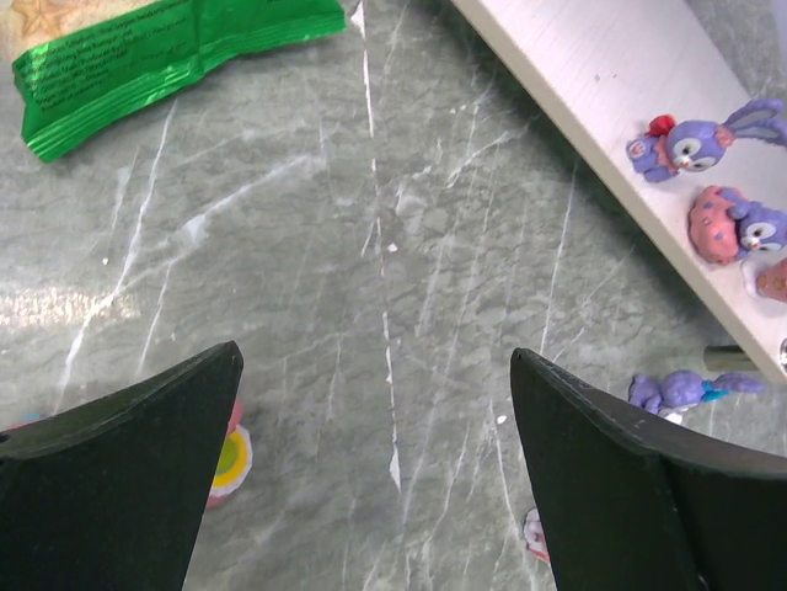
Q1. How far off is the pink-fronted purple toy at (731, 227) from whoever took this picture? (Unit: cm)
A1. 33.5 centimeters

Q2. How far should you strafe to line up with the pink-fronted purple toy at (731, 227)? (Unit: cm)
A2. 24.3 centimeters right

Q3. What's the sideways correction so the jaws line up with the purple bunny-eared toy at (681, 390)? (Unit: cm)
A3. 22.4 centimeters right

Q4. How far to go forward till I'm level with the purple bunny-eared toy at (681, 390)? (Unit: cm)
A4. 9.8 centimeters

